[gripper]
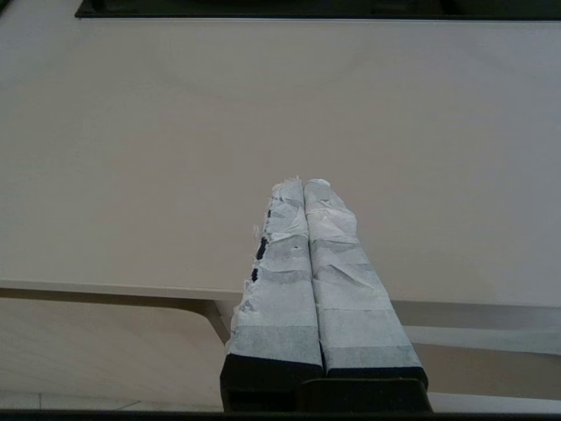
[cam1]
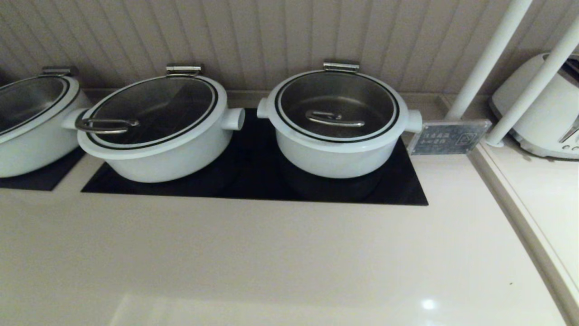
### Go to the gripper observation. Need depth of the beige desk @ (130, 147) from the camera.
0.293 meters.

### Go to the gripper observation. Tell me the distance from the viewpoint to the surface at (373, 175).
0.277 meters.

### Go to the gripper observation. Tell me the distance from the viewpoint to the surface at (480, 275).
0.235 meters.

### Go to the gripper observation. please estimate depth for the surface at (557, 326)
0.232 meters.

